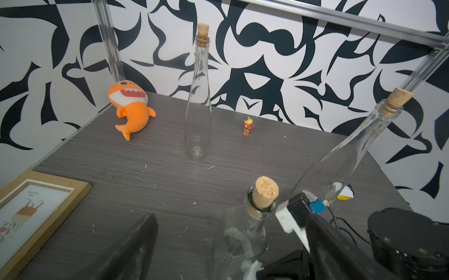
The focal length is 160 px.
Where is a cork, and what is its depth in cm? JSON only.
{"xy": [265, 193], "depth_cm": 14.1}
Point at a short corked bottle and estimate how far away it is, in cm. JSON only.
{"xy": [326, 177], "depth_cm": 31.4}
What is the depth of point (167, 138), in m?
0.53
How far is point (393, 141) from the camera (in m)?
0.66
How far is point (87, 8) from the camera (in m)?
0.52
